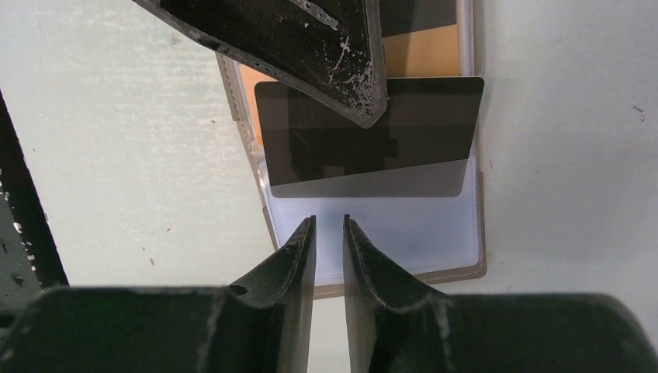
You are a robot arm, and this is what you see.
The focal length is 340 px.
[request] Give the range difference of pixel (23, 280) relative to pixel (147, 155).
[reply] 1.3 inches
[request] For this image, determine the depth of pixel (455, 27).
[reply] 4.8 inches
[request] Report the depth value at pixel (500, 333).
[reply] 1.2 inches
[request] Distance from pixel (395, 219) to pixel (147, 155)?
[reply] 4.8 inches
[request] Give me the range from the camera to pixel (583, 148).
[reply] 5.8 inches
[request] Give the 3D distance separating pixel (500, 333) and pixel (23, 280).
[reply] 10.2 inches
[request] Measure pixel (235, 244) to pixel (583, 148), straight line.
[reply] 6.8 inches
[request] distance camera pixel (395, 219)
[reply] 6.1 inches
